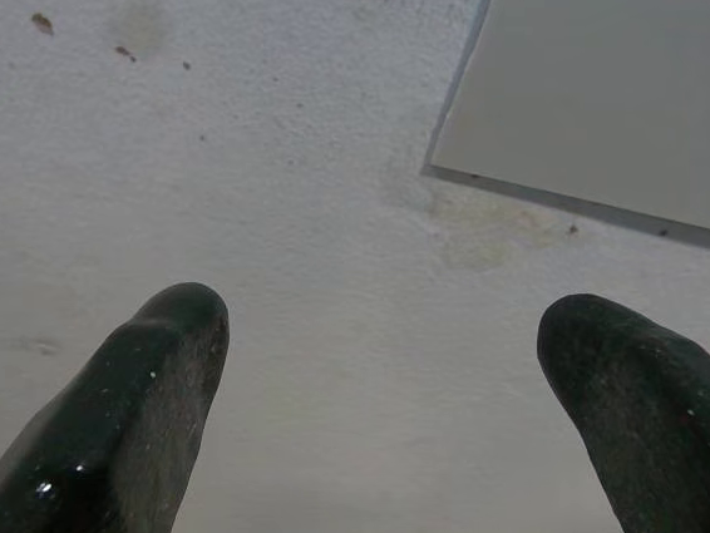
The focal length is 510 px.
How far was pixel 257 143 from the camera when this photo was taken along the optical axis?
0.23 meters

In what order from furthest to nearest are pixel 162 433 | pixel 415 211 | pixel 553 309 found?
pixel 415 211 → pixel 553 309 → pixel 162 433

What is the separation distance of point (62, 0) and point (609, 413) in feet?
0.73

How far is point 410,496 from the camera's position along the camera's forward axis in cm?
37.1

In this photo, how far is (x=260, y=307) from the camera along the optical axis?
0.918 ft

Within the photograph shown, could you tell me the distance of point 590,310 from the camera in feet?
0.30

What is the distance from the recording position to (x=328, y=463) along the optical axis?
35.0 centimetres

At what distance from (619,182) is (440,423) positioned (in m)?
0.17

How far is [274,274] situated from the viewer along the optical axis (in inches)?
10.58

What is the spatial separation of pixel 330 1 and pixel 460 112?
6.7 cm

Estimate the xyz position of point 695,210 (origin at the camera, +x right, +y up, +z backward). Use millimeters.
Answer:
(155, 26, -251)

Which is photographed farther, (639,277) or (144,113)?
(639,277)

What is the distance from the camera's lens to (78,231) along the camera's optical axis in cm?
25.2

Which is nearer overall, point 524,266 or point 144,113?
point 144,113

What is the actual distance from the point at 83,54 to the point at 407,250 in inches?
6.22

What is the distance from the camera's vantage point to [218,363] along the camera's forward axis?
10.0 centimetres

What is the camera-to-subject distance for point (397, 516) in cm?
38.2

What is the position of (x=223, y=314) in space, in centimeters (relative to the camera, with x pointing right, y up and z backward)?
(-2.5, -0.9, -10.2)

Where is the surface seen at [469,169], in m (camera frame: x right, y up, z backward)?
(0.050, 0.042, -0.239)

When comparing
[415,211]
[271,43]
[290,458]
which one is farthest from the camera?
[290,458]

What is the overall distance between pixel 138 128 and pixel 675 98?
0.22m

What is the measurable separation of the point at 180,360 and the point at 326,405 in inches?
10.06

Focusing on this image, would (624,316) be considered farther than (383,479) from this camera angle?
No
